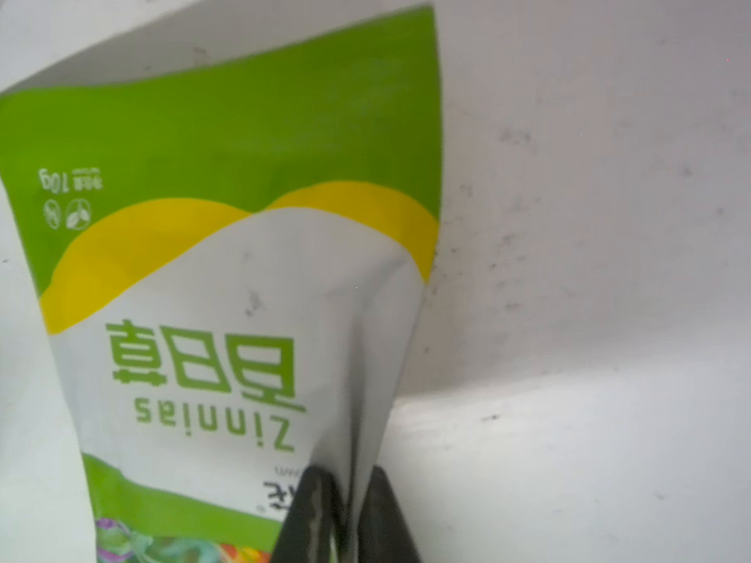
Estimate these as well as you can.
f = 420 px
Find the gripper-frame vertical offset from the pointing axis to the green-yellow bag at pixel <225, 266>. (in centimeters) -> 4.1 cm up.
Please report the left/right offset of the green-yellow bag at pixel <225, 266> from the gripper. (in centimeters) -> 2.6 cm to the left.
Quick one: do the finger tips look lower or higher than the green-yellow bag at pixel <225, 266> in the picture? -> Lower.
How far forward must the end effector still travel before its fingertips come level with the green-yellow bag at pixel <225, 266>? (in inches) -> About 0.9 in.
